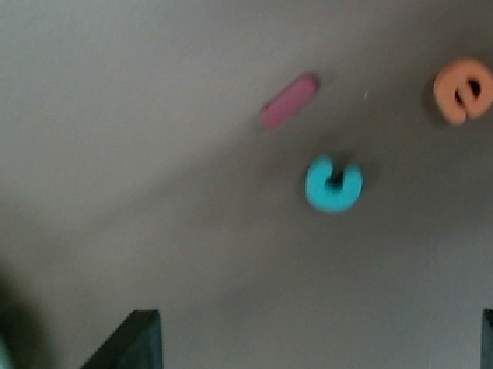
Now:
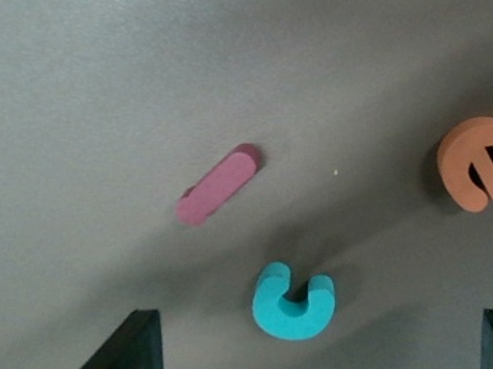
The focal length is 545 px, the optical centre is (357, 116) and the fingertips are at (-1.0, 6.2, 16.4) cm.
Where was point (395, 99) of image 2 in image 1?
[407, 46]
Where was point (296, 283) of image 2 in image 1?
[336, 170]
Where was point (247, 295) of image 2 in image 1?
[302, 179]
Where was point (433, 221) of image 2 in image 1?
[430, 128]
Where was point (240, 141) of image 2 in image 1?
[303, 71]
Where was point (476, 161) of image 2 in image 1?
[460, 89]
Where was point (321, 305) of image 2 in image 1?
[352, 187]
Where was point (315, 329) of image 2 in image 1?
[347, 204]
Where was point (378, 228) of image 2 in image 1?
[393, 133]
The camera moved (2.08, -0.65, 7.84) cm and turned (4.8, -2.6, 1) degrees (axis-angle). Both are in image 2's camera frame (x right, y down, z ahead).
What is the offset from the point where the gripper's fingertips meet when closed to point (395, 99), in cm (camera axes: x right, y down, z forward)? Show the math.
Same point in image 1: (407, 46)
Lens distortion: small
With the camera's turn undone = (407, 46) rotated by (-4.8, 2.6, -1) degrees = (431, 91)
Parallax in x = 431 - 395 = 36 px
Pixels from centre = 431 - 357 = 74 px
Depth = (focal length * move right - pixels from centre * move ahead) / parallax = (545 * 2.08 - 74 * 7.84) / 36 = (1133.6 - 580.16) / 36 = 553.44 / 36 = 15.4 cm
Right of the camera = (x - centre x) * depth / focal length = (395 - 357) * 15.4 / 545 = 1.1 cm
Down from the camera = (y - centre y) * depth / focal length = (99 - 116) * 15.4 / 545 = -0.5 cm
From the fingertips = (right, down, depth) - fingertips = (1.1, -0.5, 15.4) - (-1.0, 6.2, 16.4) = (2.1, -6.7, -1.0) cm
Between the fingers? no
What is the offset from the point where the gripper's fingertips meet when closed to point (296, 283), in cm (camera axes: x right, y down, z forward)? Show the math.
Same point in image 1: (336, 170)
Lens distortion: small
With the camera's turn undone = (336, 170) rotated by (-4.8, 2.6, -1) degrees = (362, 217)
Parallax in x = 362 - 296 = 66 px
Pixels from centre = 362 - 357 = 5 px
Depth = (focal length * move right - pixels from centre * move ahead) / parallax = (545 * 2.08 - 5 * 7.84) / 66 = (1133.6 - 39.2) / 66 = 1094.4 / 66 = 16.6 cm
Right of the camera = (x - centre x) * depth / focal length = (296 - 357) * 16.6 / 545 = -1.9 cm
Down from the camera = (y - centre y) * depth / focal length = (283 - 116) * 16.6 / 545 = 5.1 cm
From the fingertips = (right, down, depth) - fingertips = (-1.9, 5.1, 16.6) - (-1.0, 6.2, 16.4) = (-0.9, -1.1, 0.2) cm
Between the fingers? maybe
